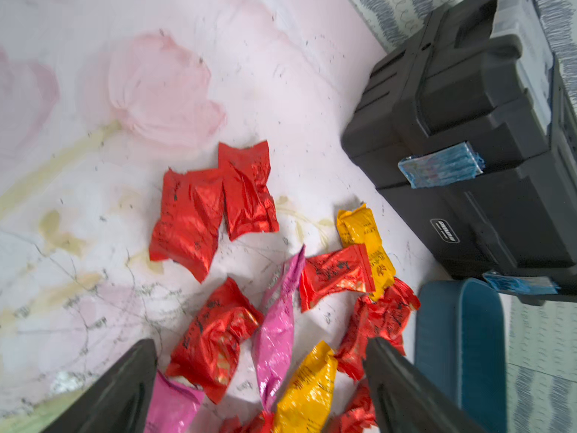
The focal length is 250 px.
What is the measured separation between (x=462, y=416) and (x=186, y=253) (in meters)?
0.184

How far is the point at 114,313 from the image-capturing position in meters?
0.191

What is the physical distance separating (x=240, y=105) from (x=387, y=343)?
26.1cm

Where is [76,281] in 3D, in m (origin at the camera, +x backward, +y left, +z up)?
(-0.178, 0.164, -0.047)

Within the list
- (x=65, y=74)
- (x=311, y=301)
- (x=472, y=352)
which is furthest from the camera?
(x=472, y=352)

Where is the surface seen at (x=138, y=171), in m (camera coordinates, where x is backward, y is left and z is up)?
(-0.211, 0.135, 0.038)

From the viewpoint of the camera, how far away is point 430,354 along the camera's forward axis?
0.404m

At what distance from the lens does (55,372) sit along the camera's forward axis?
0.545ft

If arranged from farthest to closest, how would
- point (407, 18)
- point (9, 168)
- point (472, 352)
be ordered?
point (472, 352) > point (407, 18) > point (9, 168)

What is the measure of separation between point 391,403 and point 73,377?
218 mm

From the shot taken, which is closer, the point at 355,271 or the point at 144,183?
the point at 144,183

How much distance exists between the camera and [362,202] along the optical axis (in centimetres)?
38.1

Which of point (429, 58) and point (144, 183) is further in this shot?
point (429, 58)

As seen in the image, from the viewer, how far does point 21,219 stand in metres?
0.161

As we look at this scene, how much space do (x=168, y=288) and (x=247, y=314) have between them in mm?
74

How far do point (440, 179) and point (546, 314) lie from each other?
662 millimetres

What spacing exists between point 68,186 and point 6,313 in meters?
0.091

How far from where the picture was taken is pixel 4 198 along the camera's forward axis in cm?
15.6

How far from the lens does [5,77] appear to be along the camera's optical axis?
0.526 ft

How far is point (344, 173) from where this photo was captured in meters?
0.373

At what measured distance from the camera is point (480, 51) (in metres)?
0.253

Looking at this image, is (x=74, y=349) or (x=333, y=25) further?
(x=333, y=25)

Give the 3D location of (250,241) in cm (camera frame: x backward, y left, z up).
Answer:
(-27.3, 4.3, -2.5)
